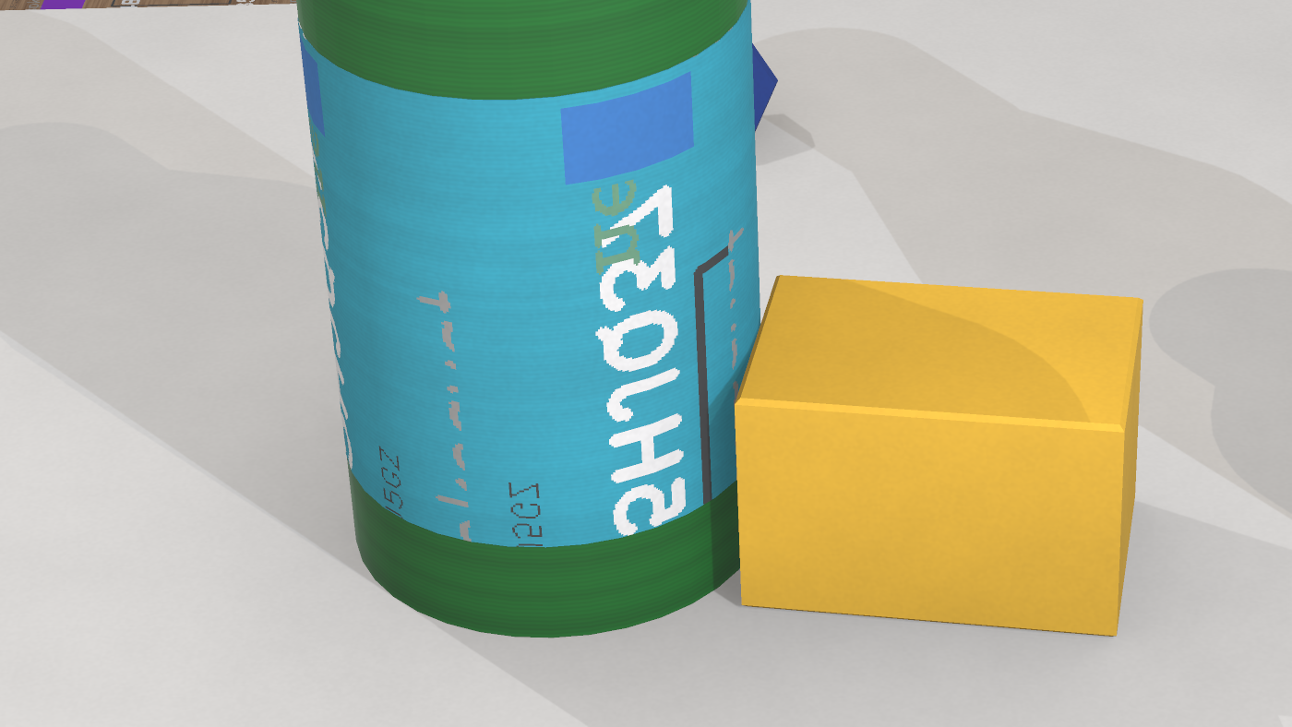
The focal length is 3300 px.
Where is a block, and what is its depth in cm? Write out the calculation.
Pixel: (939, 454)
Opposite edges: (924, 620), (945, 285)
Size in pixels = sqrt((945 - 924)^2 + (620 - 285)^2) = 336 px
Real size ≈ 4.6 cm
Depth = focal length * real size / size in pixels = 3300 * 4.6 / 336 = 45.2 cm
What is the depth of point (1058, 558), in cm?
43.4
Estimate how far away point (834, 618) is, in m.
0.446
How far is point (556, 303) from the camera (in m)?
0.417
